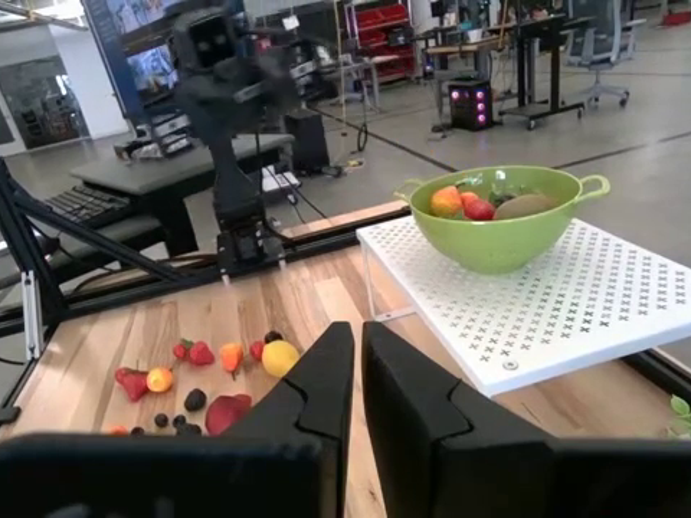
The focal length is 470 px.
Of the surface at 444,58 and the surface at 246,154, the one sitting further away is the surface at 444,58.
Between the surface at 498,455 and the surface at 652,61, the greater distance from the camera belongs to the surface at 652,61.
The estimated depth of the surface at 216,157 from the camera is 0.78 meters.
